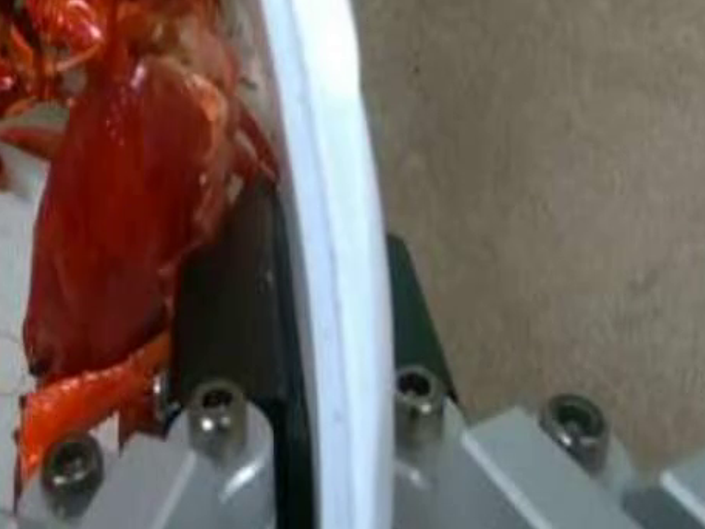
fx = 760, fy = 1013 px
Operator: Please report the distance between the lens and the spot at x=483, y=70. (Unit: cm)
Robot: It's 67.0 centimetres away.
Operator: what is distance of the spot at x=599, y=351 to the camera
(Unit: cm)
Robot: 64.1 centimetres or so.
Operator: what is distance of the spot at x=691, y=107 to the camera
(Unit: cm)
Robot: The depth is 62.8 centimetres.
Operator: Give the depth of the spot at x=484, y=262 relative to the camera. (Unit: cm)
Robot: 67.5 centimetres or so.
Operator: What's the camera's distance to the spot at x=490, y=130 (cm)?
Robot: I'd say 67.1 centimetres.
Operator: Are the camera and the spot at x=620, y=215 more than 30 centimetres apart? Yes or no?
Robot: Yes
